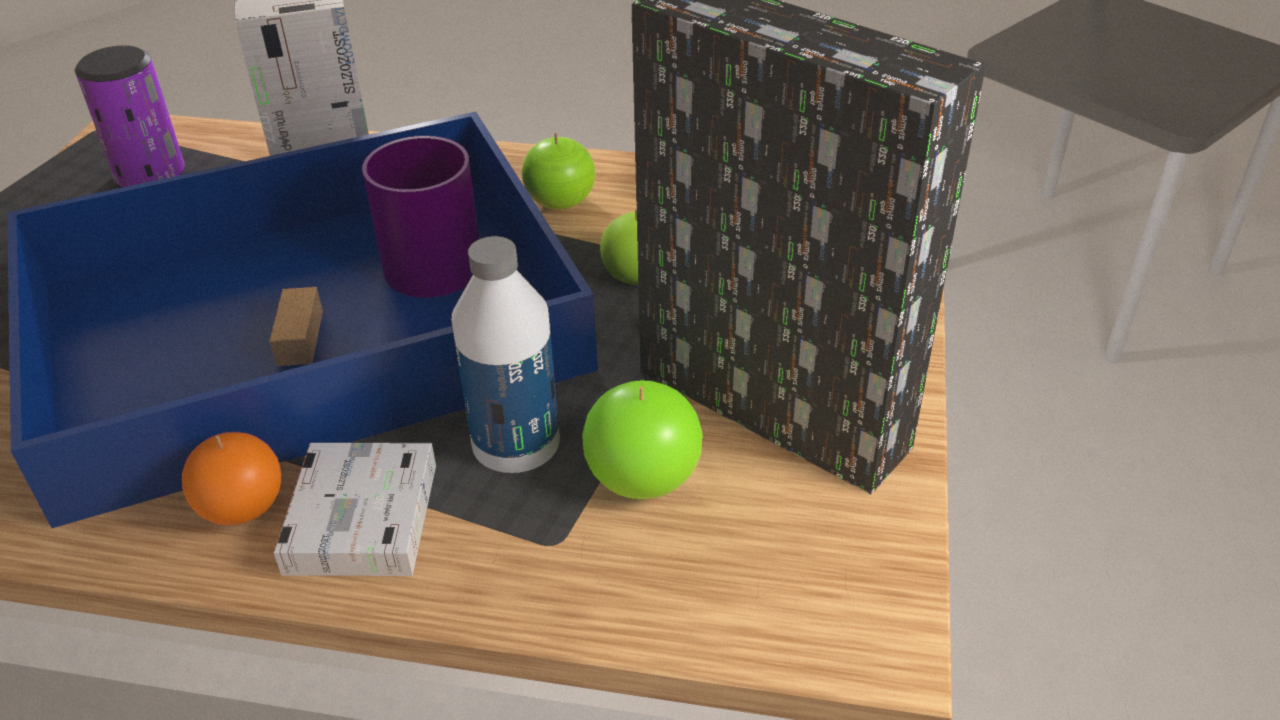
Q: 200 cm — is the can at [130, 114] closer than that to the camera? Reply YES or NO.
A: YES
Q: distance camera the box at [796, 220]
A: approximately 71.3 cm
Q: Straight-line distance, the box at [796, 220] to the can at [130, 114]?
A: approximately 67.3 cm
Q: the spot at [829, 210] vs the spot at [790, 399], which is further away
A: the spot at [790, 399]
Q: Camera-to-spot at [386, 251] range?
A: approximately 96.0 cm
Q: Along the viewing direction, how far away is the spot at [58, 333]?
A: approximately 95.0 cm
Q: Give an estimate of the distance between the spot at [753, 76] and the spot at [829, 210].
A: approximately 9.0 cm
